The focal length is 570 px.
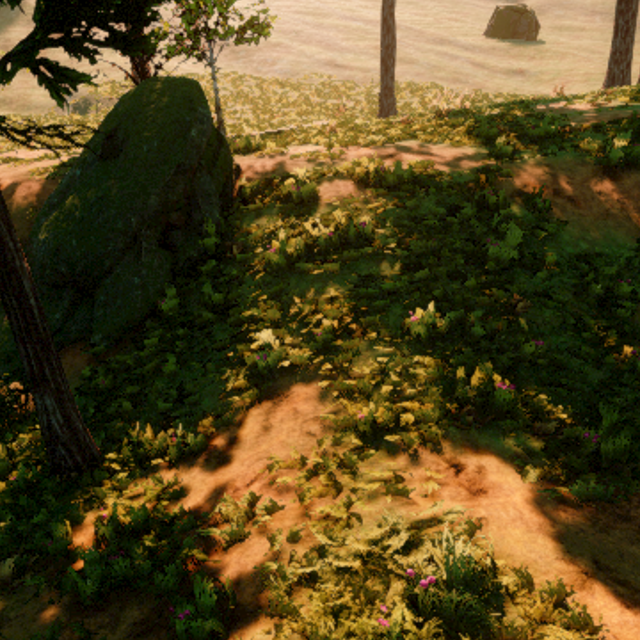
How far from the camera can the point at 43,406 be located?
267 inches

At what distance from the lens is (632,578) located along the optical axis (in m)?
4.48

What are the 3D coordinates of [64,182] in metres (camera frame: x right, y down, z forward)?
(-5.30, -2.80, 11.70)

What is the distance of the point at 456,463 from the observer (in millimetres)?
5876

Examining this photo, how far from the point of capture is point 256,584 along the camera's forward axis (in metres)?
4.58

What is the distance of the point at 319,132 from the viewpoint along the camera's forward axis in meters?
17.5

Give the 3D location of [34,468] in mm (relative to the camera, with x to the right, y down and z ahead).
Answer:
(-3818, 1966, 6928)

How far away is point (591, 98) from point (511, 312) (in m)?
11.2

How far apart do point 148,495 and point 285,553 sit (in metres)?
2.13

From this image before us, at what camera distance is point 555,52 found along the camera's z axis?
47.5 m

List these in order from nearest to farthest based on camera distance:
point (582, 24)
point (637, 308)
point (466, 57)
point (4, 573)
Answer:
point (4, 573) < point (637, 308) < point (466, 57) < point (582, 24)

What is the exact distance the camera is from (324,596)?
4241 mm

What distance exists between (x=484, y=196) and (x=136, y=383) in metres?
6.98

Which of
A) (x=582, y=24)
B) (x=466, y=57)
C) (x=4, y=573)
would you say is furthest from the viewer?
(x=582, y=24)

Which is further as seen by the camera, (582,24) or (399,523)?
(582,24)

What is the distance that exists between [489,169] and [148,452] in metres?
8.50

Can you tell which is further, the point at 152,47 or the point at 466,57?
the point at 466,57

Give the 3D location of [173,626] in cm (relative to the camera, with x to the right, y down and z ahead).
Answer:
(-120, 252, 423)

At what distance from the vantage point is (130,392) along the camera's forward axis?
8.71 m

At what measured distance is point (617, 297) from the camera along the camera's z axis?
370 inches

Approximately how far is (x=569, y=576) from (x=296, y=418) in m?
3.55

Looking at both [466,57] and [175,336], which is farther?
[466,57]

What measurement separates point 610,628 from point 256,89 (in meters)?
34.5
